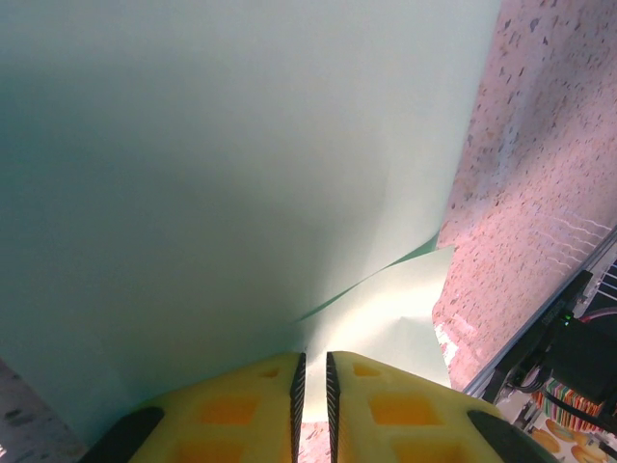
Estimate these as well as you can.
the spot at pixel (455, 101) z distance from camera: 8.8 centimeters
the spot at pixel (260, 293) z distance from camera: 7.3 centimeters
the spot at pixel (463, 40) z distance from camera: 7.9 centimeters
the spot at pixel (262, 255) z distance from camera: 6.8 centimeters
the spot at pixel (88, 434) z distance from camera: 6.1 centimeters
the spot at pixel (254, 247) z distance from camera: 6.6 centimeters
